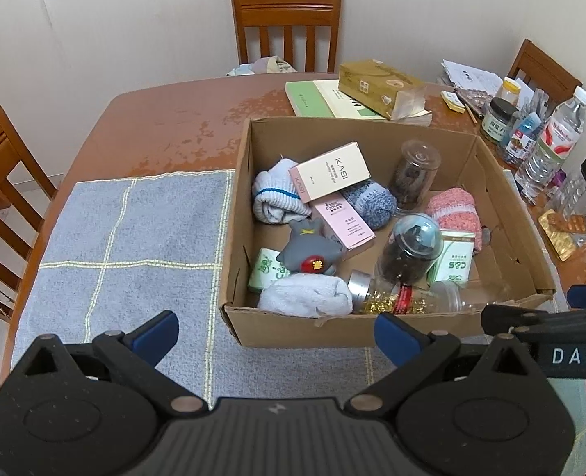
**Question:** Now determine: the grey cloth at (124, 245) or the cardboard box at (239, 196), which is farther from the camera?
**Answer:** The grey cloth lies farther out.

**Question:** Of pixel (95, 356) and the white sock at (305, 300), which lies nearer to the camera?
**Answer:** Pixel (95, 356) is closer to the camera.

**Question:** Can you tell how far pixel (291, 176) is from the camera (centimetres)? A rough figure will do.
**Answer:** The camera is 32 cm from pixel (291, 176).

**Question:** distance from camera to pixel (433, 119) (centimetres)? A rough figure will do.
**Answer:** I'd say 53 cm.

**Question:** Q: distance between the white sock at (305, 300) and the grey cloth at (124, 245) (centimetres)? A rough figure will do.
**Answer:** Just about 24 cm.

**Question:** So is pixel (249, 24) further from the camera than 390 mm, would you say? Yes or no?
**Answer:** yes

